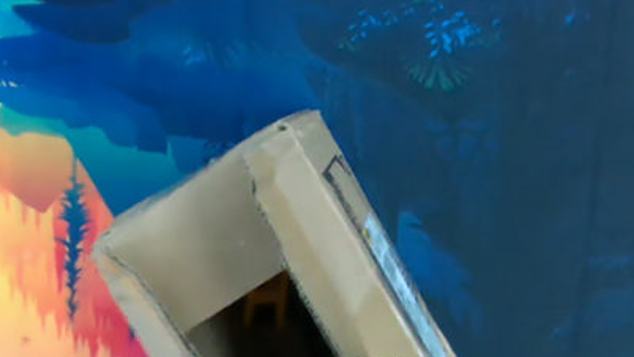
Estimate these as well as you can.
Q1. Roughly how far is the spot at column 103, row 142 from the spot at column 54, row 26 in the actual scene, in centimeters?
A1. The 3D distance between the spot at column 103, row 142 and the spot at column 54, row 26 comes to 8 cm.

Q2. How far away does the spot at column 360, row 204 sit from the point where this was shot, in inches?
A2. The range from the camera to the spot at column 360, row 204 is 16 in.

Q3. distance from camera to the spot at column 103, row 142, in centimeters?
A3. The distance between the lens and the spot at column 103, row 142 is 46 cm.

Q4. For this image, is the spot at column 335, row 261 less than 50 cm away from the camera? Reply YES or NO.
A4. YES

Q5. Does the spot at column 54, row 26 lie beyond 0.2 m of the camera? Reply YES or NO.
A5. YES

